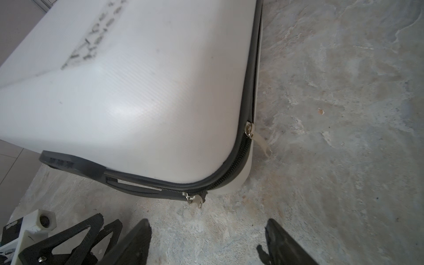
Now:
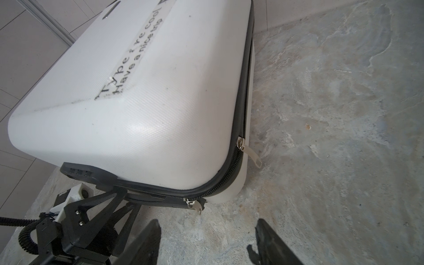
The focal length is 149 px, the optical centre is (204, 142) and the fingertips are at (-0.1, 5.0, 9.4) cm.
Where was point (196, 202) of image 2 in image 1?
[197, 196]
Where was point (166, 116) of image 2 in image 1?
[157, 91]
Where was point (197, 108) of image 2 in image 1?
[201, 81]
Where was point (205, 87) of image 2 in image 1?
[211, 54]
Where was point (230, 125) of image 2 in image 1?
[238, 107]
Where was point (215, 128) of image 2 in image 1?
[223, 111]
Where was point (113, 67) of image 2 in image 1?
[87, 26]
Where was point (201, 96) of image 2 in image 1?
[206, 66]
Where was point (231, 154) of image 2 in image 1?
[238, 142]
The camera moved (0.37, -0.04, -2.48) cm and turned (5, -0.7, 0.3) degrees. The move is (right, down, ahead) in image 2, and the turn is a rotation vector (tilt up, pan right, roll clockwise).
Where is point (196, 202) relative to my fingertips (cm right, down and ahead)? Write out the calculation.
Match in image 1: (197, 196)
Lens distortion: small
Corrected for the turn = (197, 196) rotated by (-5, 0.7, -0.3) degrees = (199, 211)
Parallax in y = 211 - 202 = 9 px, too small to triangulate
Depth: about 16.6 cm
Right of the camera: about -0.9 cm
Down from the camera: about 6.2 cm
Offset = (right, down, depth) - fingertips = (-0.9, 6.2, 16.6) - (-0.1, 5.0, 9.4) = (-0.8, 1.2, 7.2) cm
Between the fingers? no
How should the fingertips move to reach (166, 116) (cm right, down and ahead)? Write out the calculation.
Match in image 1: (157, 91)
Lens distortion: small
Corrected for the turn = (157, 91) rotated by (-5, 0.7, -0.3) degrees = (160, 106)
Parallax in y = 106 - 116 = -10 px
Pixels from centre = 106 - 142 = -36 px
Depth = (focal length * move down - pixels from centre * move ahead) / parallax = (149 * (-0.04) - (-36) * (-2.48)) / (-10) = (-5.96 - 89.28) / (-10) = -95.24 / (-10) = 9.5 cm
Right of the camera: about -2.5 cm
Down from the camera: about -1.5 cm
Offset = (right, down, depth) - fingertips = (-2.5, -1.5, 9.5) - (-0.1, 5.0, 9.4) = (-2.4, -6.5, 0.1) cm
Between the fingers? no
